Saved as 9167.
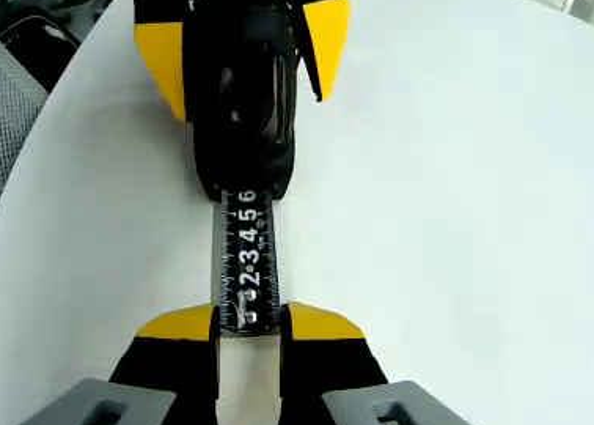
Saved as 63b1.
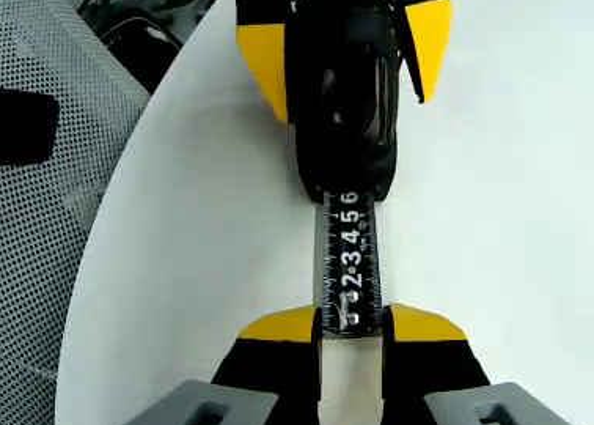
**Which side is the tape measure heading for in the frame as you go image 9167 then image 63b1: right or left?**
Right

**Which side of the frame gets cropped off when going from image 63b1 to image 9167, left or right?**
Left

